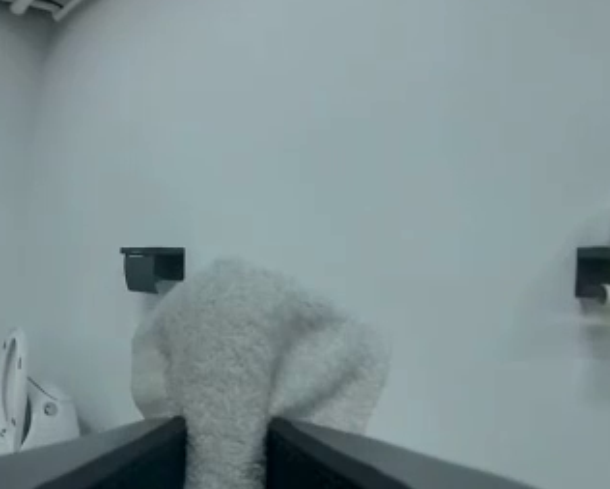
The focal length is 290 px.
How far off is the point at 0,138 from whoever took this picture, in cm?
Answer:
Close to 97.6 centimetres.
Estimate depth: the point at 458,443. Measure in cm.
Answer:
I'd estimate 56.4 centimetres.
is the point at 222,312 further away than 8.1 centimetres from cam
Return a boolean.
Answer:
true
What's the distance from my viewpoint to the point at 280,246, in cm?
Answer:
The point at 280,246 sits about 71.2 centimetres away.
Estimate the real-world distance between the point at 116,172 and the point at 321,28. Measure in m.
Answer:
0.808 metres or so.
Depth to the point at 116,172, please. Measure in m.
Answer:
Maybe 0.894 metres.
